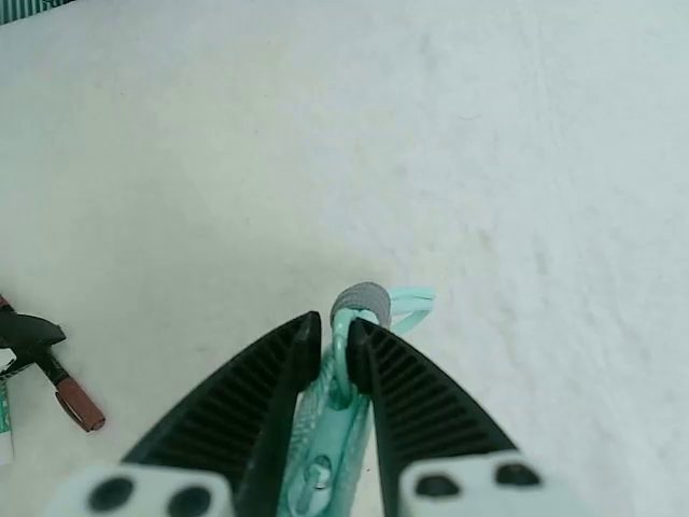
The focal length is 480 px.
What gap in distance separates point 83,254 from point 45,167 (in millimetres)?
68

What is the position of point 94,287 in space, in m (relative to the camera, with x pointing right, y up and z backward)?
(-0.172, -0.019, -0.322)

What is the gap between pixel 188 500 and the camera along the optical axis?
0.233ft

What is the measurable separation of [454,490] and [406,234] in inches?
8.83

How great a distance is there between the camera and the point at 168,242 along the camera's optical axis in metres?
0.316

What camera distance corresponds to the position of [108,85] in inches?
12.98

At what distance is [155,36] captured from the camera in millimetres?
326

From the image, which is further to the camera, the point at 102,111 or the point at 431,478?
the point at 102,111

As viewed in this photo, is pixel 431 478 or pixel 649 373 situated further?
pixel 649 373

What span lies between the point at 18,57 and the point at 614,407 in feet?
1.474

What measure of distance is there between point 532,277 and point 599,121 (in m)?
0.097

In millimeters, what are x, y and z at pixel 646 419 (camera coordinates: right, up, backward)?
(160, -88, -266)

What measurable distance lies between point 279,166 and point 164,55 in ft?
0.366

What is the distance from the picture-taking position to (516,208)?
283mm

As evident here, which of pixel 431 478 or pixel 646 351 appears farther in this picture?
pixel 646 351

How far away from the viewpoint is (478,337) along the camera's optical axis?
0.928 feet

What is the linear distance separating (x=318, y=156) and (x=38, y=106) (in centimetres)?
20.5

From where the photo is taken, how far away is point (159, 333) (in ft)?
1.026

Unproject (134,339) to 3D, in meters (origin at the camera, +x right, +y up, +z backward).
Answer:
(-0.142, -0.052, -0.315)

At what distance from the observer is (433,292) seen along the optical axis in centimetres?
28.6

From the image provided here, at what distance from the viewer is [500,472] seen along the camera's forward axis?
3.00 inches
